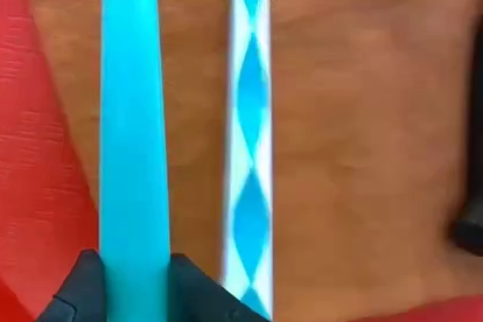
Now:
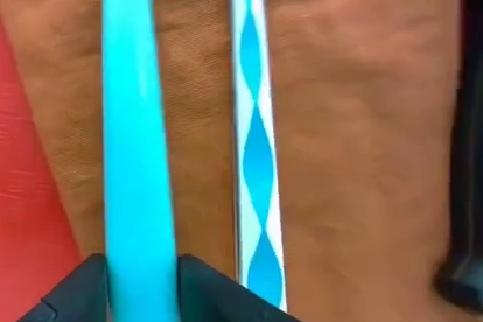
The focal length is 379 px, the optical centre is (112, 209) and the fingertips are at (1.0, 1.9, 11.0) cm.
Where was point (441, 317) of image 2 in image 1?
[457, 265]
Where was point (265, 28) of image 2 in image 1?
out of view
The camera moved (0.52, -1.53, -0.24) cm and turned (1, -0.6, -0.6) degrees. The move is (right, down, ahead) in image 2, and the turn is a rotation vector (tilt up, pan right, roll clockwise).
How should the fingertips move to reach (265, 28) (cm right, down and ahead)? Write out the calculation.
In image 1: out of view, so can't triangulate
Depth ≈ 9.8 cm
Right of the camera = (x − centre x) × depth ÷ focal length = (265 − 112) × 9.8 ÷ 379 = 4.0 cm
Down from the camera = (y − centre y) × depth ÷ focal length = (28 − 209) × 9.8 ÷ 379 = -4.7 cm
Offset = (right, down, depth) − fingertips = (4.0, -4.7, 9.8) − (1.0, 1.9, 11.0) = (3.0, -6.6, -1.2) cm
Would closing now pinch that exact spot? no
